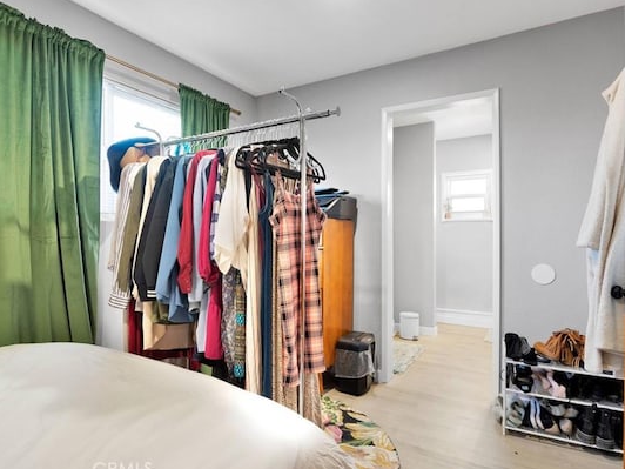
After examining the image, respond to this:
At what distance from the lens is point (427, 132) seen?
15.3 ft

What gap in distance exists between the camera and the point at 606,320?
4.95 ft

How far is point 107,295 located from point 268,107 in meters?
2.34

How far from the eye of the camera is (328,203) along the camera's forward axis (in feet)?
9.26

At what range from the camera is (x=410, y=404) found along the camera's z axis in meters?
2.64

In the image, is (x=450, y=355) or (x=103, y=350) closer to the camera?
(x=103, y=350)

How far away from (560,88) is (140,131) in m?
2.92

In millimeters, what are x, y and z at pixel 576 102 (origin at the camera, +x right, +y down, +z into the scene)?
(1700, -853, 2399)

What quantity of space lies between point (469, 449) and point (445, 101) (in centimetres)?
233

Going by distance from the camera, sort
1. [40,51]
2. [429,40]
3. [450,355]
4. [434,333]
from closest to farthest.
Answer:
[40,51] < [429,40] < [450,355] < [434,333]

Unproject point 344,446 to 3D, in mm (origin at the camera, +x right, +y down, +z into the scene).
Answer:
(176, 1182, 2047)

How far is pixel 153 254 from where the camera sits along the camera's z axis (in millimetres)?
1664

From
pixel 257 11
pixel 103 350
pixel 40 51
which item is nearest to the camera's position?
pixel 103 350

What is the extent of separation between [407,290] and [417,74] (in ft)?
9.21

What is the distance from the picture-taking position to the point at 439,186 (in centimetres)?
546

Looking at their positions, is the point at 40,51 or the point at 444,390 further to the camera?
the point at 444,390

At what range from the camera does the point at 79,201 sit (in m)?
1.99

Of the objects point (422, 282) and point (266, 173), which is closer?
point (266, 173)

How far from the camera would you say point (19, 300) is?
1.75 metres

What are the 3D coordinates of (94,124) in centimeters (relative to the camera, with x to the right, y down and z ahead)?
(-130, -66, 207)

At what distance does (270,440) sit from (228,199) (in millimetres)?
980

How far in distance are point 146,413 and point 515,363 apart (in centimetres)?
217

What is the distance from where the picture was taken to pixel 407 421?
239 cm
